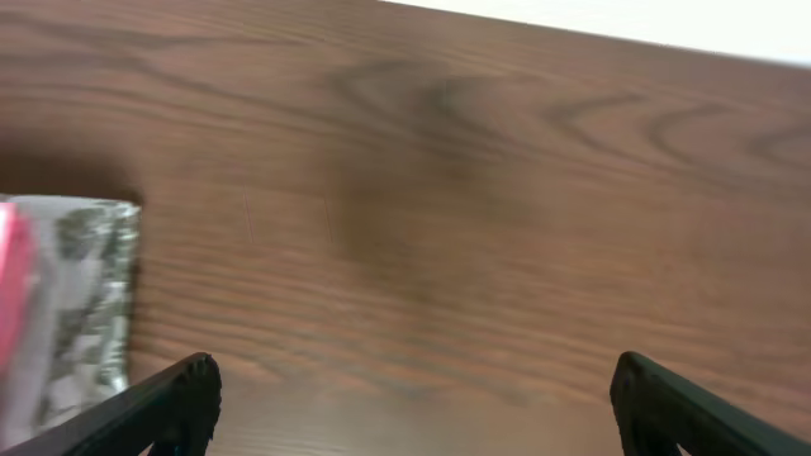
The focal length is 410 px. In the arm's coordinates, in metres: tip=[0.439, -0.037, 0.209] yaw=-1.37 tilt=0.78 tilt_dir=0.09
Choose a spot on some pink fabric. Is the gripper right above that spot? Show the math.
Pink fabric: at (15, 228)
Where the gripper would land: (374, 367)
Gap right in the picture: about -0.198 m
Gap up in the picture: about 0.069 m
Picture right, in the arm's axes = (cos(yaw), sin(yaw)) = (cos(-1.37), sin(-1.37)) = (0.199, -0.980)
Picture up, in the arm's axes = (-sin(yaw), cos(yaw)) = (0.980, 0.199)
Move = gap right * picture right + gap up * picture up = -0.198 * (0.199, -0.980) + 0.069 * (0.980, 0.199) = (0.028, 0.208) m
New position = tip + move = (0.439, -0.037) + (0.028, 0.208) = (0.467, 0.171) m
Length of the move = sqrt(0.028^2 + 0.208^2) = 0.210 m
Lined up (within 0.02 m)? 0.210 >= 0.02, so no
